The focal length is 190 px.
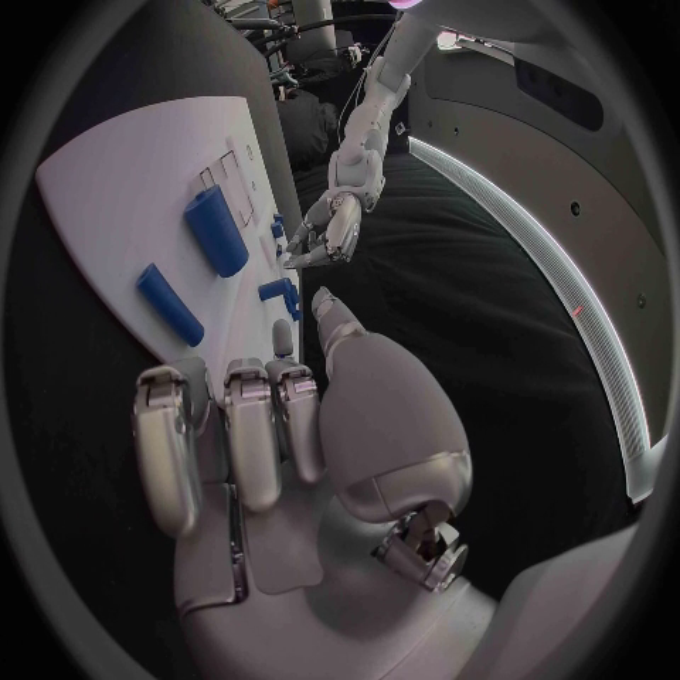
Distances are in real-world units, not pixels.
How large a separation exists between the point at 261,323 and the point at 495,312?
3.355ft

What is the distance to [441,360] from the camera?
67.4 centimetres

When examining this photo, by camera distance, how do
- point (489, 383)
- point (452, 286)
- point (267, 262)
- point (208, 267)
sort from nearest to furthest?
point (208, 267) → point (267, 262) → point (489, 383) → point (452, 286)

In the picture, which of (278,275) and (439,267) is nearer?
(278,275)

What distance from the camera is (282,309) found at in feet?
1.077

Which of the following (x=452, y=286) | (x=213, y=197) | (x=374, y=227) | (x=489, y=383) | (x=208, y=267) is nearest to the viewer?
(x=213, y=197)

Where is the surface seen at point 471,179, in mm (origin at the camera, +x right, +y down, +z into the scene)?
(1326, -1239, 1322)

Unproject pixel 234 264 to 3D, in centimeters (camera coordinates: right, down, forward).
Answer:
(-8.6, -4.9, 14.2)

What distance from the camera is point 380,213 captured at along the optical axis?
46.38 inches

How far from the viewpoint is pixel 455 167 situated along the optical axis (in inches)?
57.04

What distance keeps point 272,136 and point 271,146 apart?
55mm

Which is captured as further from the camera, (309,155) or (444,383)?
(309,155)

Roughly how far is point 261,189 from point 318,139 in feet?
4.240

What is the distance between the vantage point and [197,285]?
0.400 feet

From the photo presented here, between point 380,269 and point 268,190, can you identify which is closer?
point 268,190

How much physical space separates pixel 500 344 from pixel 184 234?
1.013 meters

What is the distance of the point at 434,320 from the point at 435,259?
356 millimetres

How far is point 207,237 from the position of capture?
11.7 cm

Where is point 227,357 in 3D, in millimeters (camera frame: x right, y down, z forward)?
(-95, 15, 149)

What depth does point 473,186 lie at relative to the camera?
1311 millimetres

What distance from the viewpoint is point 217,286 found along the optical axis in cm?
15.0

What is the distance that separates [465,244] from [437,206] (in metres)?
0.411

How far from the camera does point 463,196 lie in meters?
1.313
